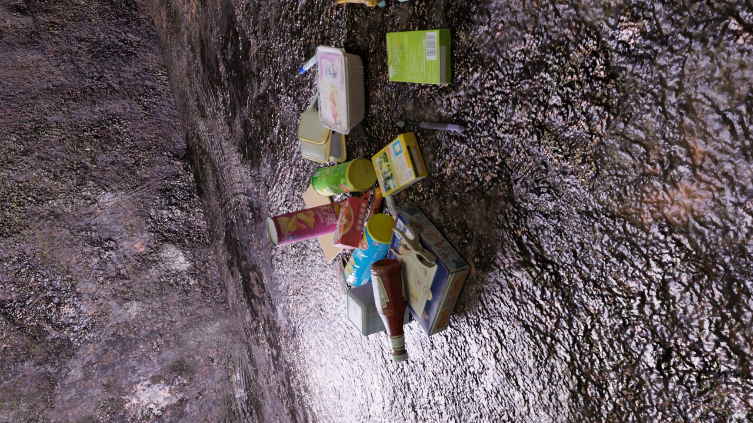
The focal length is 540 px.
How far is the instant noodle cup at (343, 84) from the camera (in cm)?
114.2
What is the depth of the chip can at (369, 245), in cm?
118.0
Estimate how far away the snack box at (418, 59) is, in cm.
91.4
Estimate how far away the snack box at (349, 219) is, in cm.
116.7
